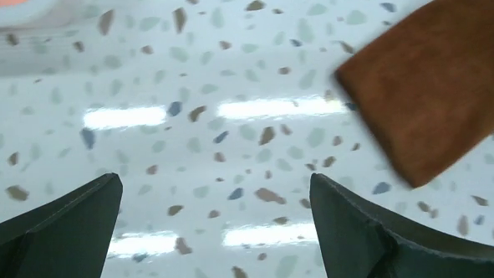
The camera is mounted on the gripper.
Q: What distance separates the dark brown towel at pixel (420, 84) from the camera (cm)?
A: 32.1 cm
Q: Figure out whether the dark brown towel lies left or right of the hand.
A: Right
